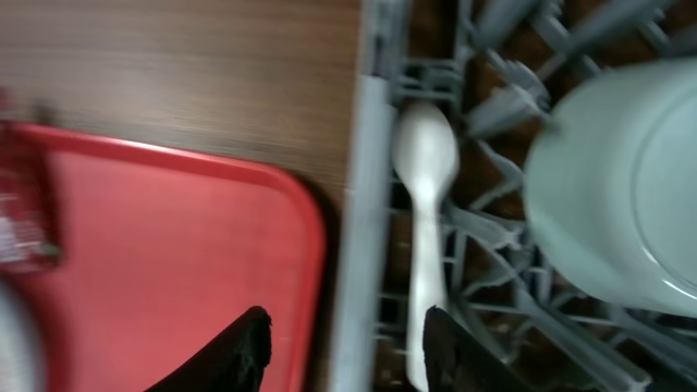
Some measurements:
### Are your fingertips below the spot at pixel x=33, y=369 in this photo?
No.

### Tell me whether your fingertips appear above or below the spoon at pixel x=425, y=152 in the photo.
The fingertips appear below the spoon at pixel x=425, y=152 in the photo.

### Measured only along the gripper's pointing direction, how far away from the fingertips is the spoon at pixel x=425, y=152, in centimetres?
About 11.8 centimetres.

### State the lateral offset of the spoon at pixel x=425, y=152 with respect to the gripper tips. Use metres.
For the spoon at pixel x=425, y=152: 0.044 metres right.

